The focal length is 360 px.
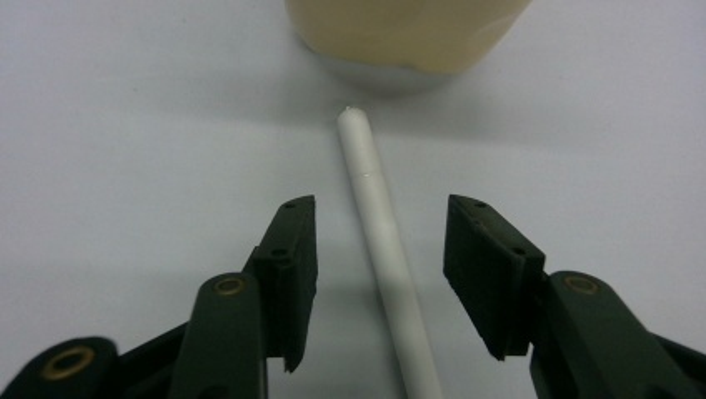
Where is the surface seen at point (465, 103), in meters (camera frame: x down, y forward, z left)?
(-0.042, 0.156, -0.049)

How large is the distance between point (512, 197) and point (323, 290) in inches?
3.43

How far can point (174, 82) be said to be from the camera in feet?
0.495

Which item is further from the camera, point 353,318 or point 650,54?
point 650,54

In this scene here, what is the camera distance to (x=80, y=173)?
0.143m

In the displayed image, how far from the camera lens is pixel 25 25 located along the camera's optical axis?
0.151 meters

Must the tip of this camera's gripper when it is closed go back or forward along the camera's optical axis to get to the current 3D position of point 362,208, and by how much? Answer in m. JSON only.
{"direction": "forward", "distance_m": 0.028}

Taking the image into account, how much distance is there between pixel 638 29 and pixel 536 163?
83 mm

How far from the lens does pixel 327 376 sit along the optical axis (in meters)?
0.138

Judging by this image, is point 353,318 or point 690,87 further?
point 690,87

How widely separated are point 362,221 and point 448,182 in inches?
1.60

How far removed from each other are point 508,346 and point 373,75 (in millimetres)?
119

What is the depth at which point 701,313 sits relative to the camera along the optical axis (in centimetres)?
15.0

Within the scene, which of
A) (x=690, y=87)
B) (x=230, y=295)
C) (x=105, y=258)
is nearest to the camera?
(x=230, y=295)

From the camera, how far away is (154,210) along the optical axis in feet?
0.469

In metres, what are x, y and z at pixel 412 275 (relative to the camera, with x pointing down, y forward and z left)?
(0.030, 0.145, -0.024)

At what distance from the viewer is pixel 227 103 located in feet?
0.494

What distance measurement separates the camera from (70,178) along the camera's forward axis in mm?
143

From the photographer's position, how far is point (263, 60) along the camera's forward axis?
15.4 centimetres

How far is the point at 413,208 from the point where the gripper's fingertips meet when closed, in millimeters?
39

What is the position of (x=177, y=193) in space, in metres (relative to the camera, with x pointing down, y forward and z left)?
(-0.003, 0.144, 0.070)

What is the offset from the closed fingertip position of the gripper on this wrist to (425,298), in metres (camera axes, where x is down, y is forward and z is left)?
(0.032, 0.031, -0.020)

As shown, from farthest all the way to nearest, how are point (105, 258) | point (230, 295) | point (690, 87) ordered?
point (690, 87), point (105, 258), point (230, 295)

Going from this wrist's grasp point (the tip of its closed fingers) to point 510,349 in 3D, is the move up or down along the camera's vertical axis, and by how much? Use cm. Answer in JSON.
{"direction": "down", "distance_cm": 2.4}

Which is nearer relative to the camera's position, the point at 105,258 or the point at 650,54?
the point at 105,258

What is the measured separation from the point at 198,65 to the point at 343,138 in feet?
0.231

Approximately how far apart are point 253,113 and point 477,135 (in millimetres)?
95
